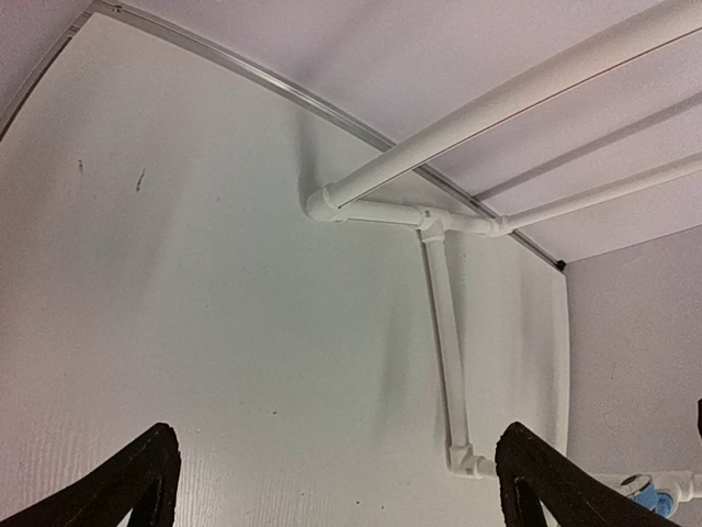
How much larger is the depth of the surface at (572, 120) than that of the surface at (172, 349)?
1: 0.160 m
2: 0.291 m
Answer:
1
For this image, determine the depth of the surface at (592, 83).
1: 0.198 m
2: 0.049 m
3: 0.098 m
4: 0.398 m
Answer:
4
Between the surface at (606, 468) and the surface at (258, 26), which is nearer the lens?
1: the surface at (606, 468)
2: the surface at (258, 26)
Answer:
2
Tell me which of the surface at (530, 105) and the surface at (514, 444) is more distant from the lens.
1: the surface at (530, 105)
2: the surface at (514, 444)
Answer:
1
